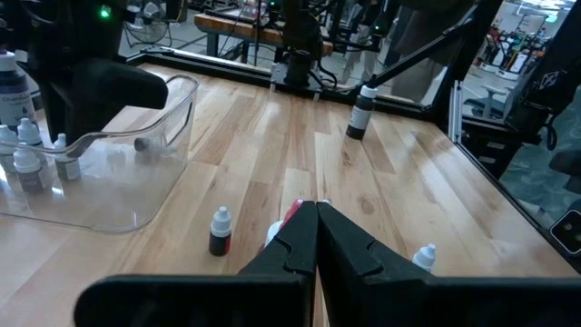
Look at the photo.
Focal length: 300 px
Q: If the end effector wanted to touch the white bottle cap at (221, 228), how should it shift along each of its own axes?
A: Left: 7.3 cm, down: 8.2 cm, forward: 12.5 cm
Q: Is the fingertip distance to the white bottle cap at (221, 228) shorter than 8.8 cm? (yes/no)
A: No
